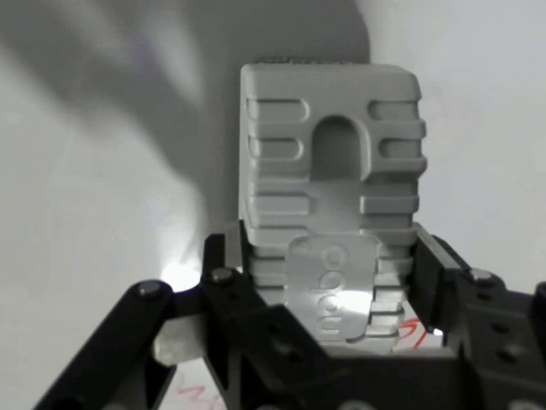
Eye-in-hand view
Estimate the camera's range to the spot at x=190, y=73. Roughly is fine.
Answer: 16 centimeters
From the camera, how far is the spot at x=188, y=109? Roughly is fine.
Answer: 16 centimeters
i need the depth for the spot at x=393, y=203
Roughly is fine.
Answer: 15 centimeters
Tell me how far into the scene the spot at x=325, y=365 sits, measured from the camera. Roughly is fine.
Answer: 9 centimeters
